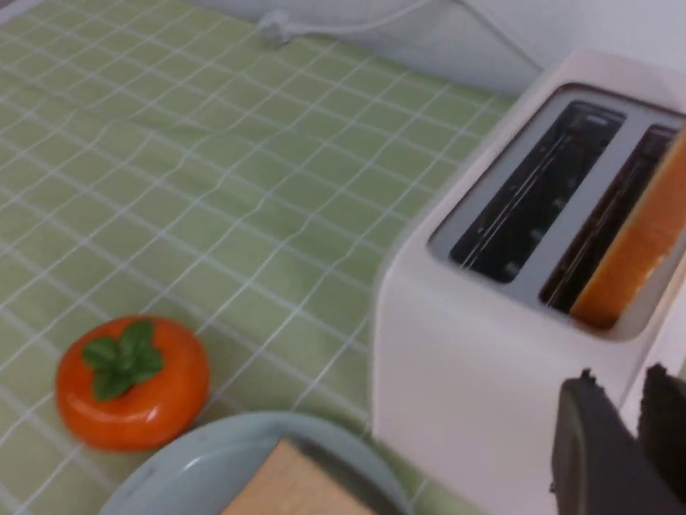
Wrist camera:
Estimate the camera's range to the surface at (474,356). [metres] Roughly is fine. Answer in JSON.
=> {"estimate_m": 0.25}
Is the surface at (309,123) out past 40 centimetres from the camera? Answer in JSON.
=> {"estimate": true}
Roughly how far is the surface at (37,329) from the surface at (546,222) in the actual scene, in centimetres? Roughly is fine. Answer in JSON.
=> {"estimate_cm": 38}
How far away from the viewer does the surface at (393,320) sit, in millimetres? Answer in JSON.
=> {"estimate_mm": 272}
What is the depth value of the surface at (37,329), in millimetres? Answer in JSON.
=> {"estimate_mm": 489}
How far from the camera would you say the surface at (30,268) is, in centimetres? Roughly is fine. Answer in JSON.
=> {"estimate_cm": 53}
